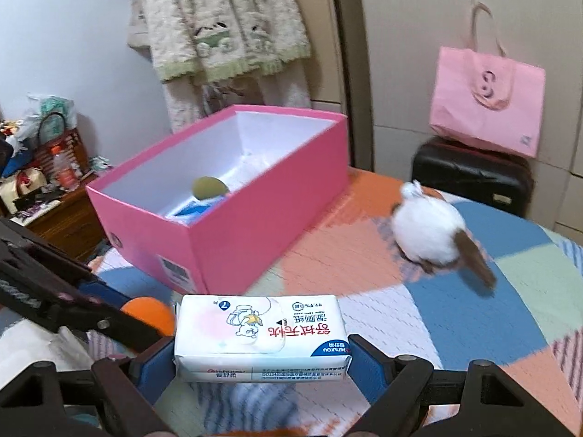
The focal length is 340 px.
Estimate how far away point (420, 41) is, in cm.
76.9
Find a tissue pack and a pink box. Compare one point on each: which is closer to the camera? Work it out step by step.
Tissue pack: pixel (261, 337), depth ~ 13.5 cm
Pink box: pixel (266, 218), depth ~ 33.9 cm
Depths: 13.5 < 33.9
Closer to the camera: tissue pack
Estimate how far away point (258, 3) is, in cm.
91.6
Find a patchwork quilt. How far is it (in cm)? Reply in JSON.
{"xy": [473, 313], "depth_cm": 27.7}
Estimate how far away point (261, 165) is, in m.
0.554
